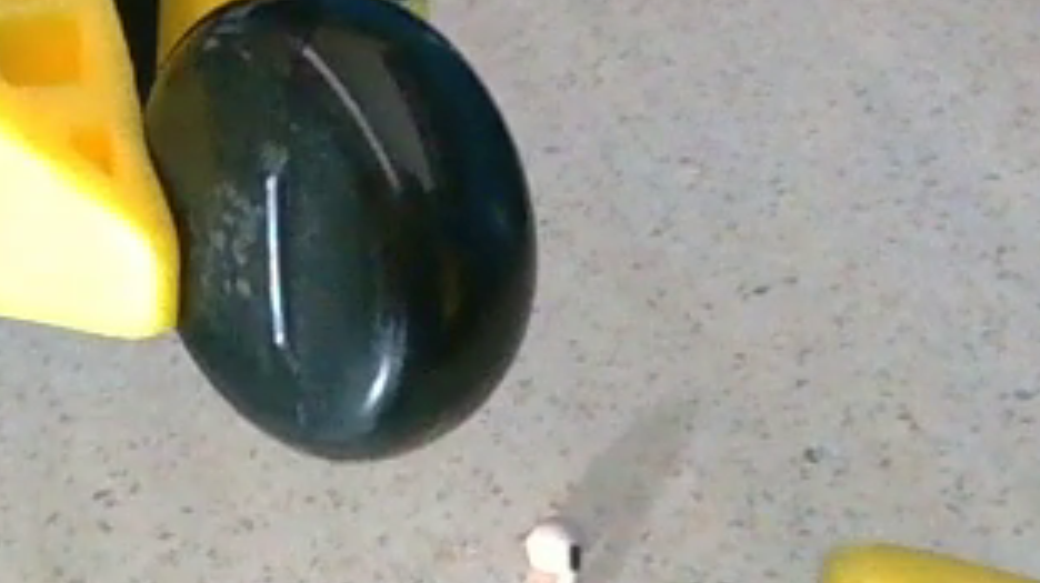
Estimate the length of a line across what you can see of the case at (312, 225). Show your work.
Actual size ≈ 3.6 cm
Endpoints: (181, 247), (527, 191)
Size in pixels = √((527 - 181)² + (247 - 191)²) = 351 px
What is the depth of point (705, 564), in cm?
37.4
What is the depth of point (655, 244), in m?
0.462
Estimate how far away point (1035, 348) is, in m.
0.420
